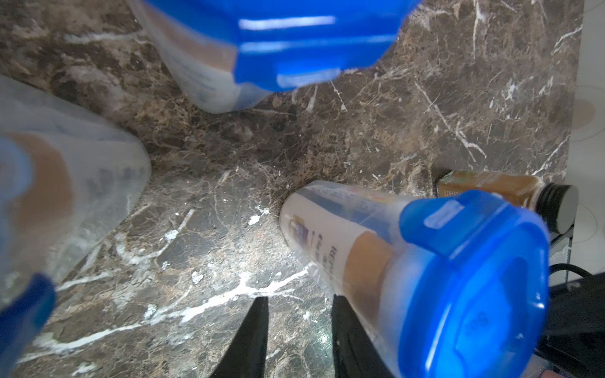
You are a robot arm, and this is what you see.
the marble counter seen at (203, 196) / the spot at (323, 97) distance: 13.2 centimetres.
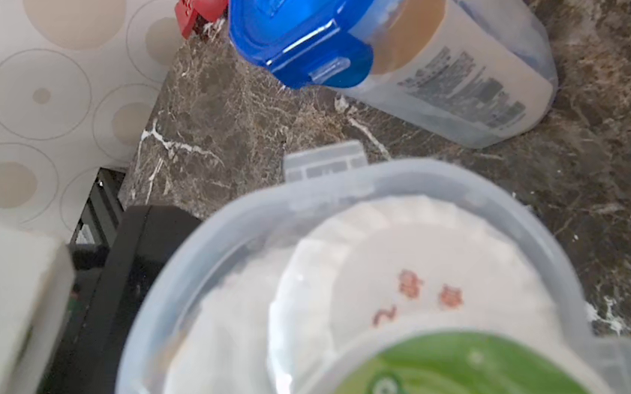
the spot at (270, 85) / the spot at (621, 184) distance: 28.6 centimetres.
